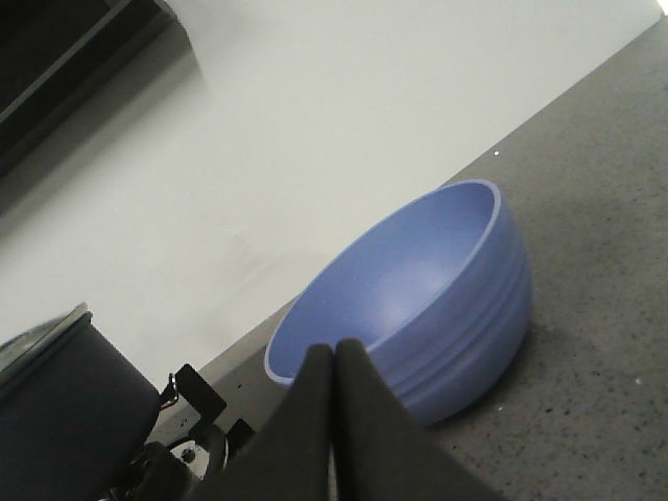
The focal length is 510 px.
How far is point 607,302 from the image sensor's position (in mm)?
243

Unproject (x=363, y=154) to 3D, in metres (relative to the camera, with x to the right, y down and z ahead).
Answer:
(0.029, -0.094, 0.570)

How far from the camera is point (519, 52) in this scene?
1.800ft

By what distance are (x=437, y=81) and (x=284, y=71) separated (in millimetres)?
165

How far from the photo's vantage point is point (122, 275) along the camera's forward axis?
1.945 ft

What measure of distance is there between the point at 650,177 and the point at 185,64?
0.440 m

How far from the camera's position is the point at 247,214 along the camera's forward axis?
22.89 inches

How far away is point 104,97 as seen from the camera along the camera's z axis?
21.36 inches

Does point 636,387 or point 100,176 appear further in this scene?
point 100,176

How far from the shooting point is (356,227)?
592 mm

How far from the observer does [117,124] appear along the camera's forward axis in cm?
55.0

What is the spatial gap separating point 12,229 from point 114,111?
179 millimetres

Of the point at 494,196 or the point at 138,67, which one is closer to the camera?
the point at 494,196

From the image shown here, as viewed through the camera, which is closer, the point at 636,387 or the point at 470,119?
the point at 636,387

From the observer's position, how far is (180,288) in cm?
60.0

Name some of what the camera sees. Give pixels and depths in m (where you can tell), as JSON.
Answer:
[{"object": "blue bowl", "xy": [418, 303]}, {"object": "grey speckled counter", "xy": [585, 397], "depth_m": 0.208}]

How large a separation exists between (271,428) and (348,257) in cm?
26.9

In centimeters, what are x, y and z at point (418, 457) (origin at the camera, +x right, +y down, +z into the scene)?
(1.1, 3.0, 7.0)
